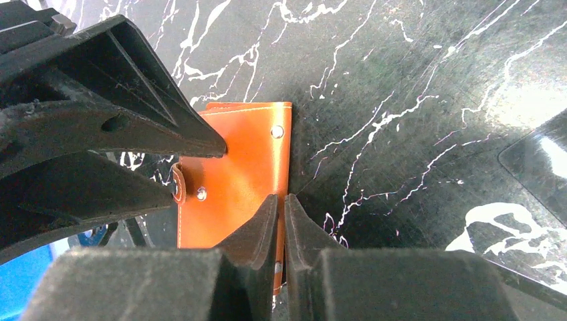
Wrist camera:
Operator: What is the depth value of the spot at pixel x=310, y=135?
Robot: 0.153 meters
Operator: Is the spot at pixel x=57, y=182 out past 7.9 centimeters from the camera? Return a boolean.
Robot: true
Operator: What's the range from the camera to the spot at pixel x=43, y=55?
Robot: 0.078 meters
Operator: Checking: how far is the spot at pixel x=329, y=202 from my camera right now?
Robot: 0.147 meters
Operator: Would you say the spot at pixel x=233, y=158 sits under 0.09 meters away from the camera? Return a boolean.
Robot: false
